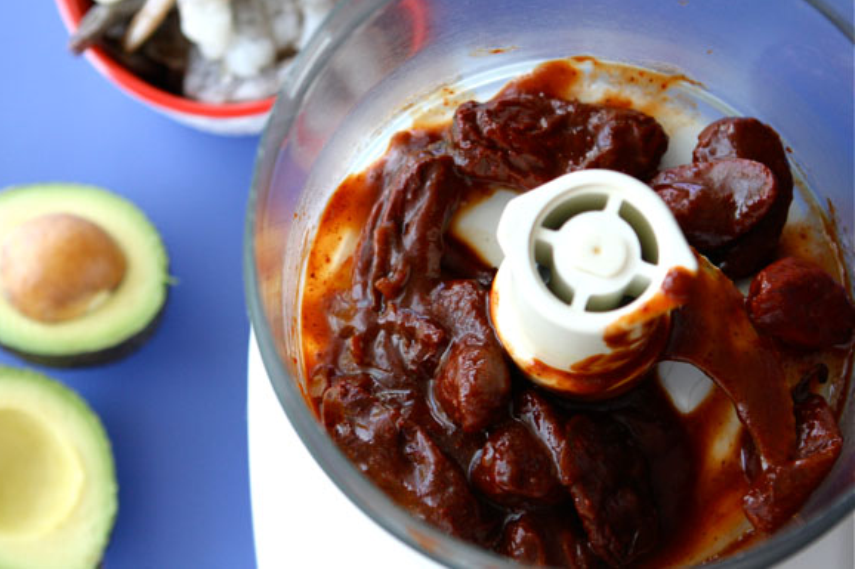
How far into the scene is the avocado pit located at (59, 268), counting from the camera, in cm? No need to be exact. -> The avocado pit located at (59, 268) lies at roughly 60 cm from the camera.
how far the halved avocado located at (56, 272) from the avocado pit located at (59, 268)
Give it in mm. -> Taking depth into account, the halved avocado located at (56, 272) and the avocado pit located at (59, 268) are 2 mm apart.
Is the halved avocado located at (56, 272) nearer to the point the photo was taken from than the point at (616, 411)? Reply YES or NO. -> NO
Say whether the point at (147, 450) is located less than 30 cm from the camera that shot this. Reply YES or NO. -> NO
